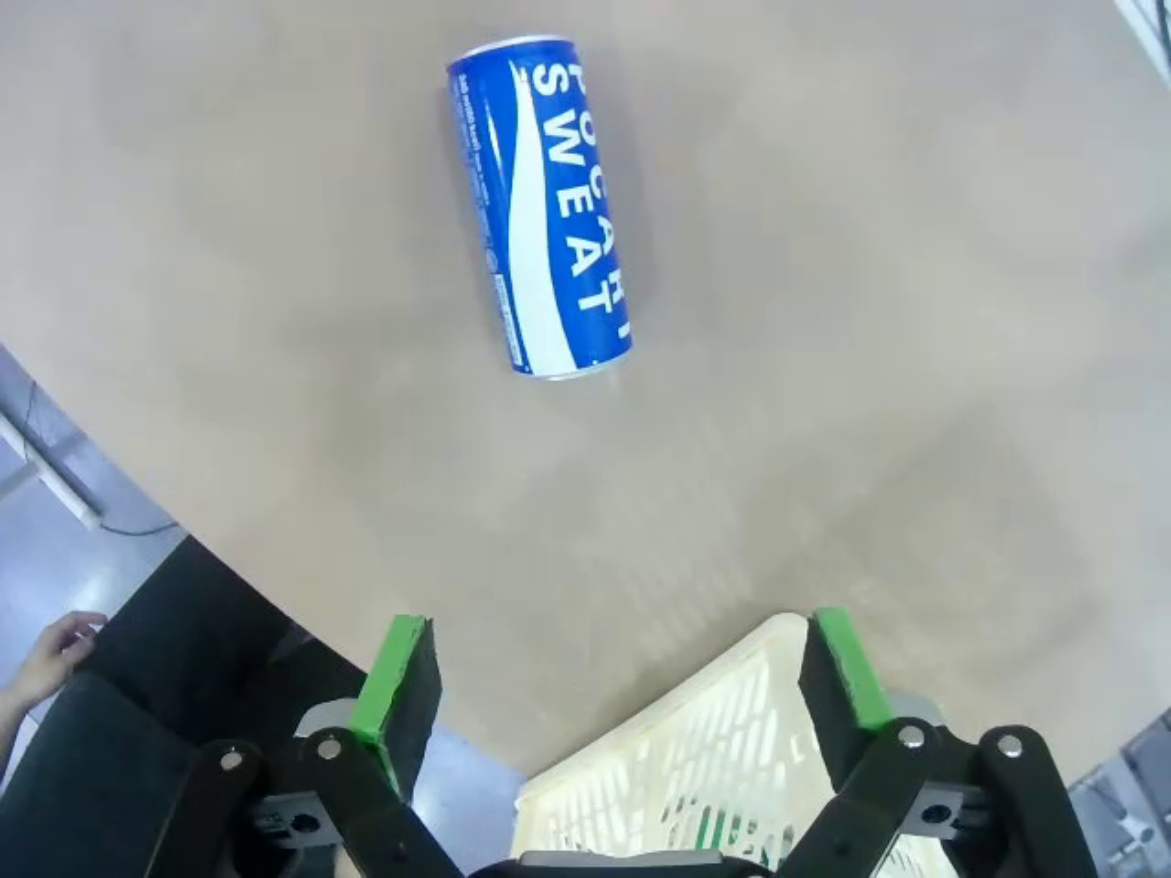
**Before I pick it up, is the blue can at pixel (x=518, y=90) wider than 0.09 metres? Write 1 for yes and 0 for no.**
0

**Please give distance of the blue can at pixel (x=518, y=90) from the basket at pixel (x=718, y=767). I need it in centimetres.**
roughly 32.2 centimetres

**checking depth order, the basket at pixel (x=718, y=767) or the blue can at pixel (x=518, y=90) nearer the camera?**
the blue can

